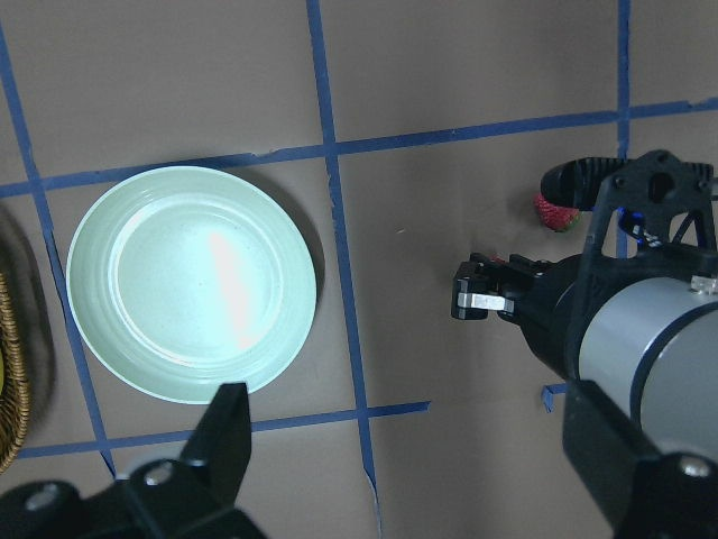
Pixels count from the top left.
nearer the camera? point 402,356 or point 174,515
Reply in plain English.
Point 174,515, by the look of it.
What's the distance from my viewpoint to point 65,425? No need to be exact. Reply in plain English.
Looks like 472 millimetres.
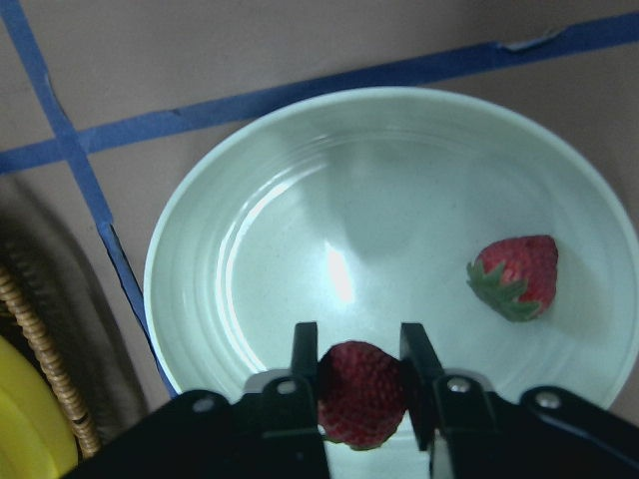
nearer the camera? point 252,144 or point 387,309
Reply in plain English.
Point 252,144, by the look of it.
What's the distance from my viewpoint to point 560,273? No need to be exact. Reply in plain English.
Looks like 187 millimetres.
